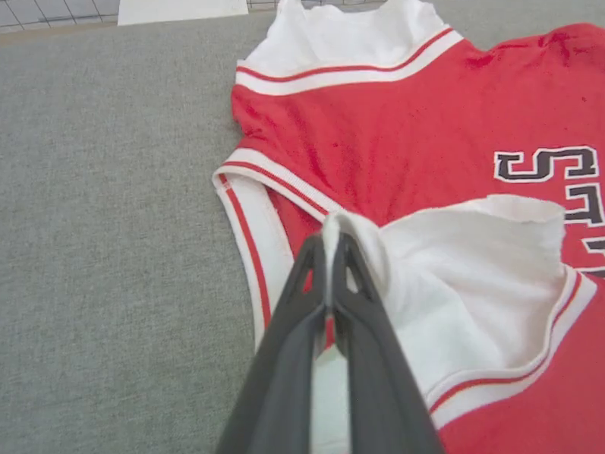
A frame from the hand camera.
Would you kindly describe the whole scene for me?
A red and white garment with striped trim and dark-outlined white lettering lies on a grey surface. A dark gripper reaches in from the bottom of the view, with its tip at a raised white part of the cloth. A white patch and a grid pattern can be seen along the top edge.
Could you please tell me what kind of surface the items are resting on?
They are resting on a plain grey surface that looks like fabric.
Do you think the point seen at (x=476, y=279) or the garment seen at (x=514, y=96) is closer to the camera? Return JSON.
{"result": "point seen at (x=476, y=279)"}
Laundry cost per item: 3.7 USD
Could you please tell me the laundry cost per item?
The laundry cost per item is 3.7 USD.
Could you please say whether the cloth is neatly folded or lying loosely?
The cloth is lying loosely, with creases and parts of it turned over.
